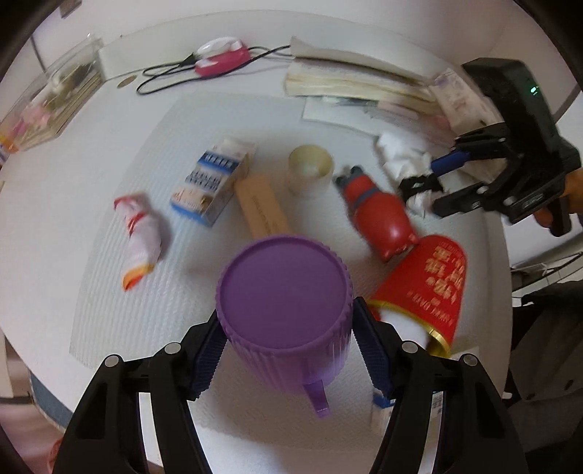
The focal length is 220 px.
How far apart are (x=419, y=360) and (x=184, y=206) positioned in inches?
6.79

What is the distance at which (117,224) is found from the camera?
17.4 cm

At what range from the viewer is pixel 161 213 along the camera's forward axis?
180mm

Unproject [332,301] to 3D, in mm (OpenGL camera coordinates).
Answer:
(16, -18, -79)

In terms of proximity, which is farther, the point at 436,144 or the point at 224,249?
the point at 436,144

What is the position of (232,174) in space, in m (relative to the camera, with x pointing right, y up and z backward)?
(-0.045, 0.062, -0.168)

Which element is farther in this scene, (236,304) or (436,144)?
(436,144)

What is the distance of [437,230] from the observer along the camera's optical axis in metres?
0.20

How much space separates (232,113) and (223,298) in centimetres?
23.6

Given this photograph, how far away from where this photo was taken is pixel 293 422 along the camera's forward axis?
0.449 ft

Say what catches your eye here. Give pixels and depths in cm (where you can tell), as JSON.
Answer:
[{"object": "upside-down purple ribbed cup", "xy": [286, 310], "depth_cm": 7.8}, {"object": "red bottle-shaped toy", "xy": [379, 215], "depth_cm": 15.7}, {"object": "tipped red paper cup", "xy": [426, 288], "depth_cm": 11.7}, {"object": "cream tape roll", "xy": [310, 171], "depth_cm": 18.6}, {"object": "clear box", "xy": [47, 98]}, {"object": "tan wooden block", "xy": [262, 208], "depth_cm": 17.1}]

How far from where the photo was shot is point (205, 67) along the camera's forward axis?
0.780ft

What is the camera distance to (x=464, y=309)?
0.17 metres

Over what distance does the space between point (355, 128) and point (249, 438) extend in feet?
1.07

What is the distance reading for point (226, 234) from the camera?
7.03 inches

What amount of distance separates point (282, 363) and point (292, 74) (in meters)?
0.30

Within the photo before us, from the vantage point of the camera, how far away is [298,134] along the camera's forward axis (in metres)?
0.22

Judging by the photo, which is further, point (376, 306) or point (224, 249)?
point (224, 249)
